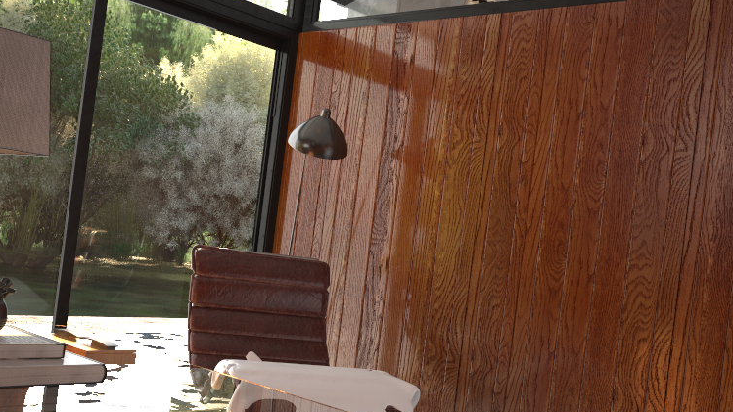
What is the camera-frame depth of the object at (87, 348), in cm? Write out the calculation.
Edge pixels: (50, 336), (134, 360)
Actual size parallel to the image plane ≈ 20.7 cm
Size in pixels = √((134 - 50)² + (360 - 336)²) = 87 px
Focal length ≈ 870 px
Distance = focal length · actual size / size in pixels = 870 · 20.7 / 87 = 207.0 cm
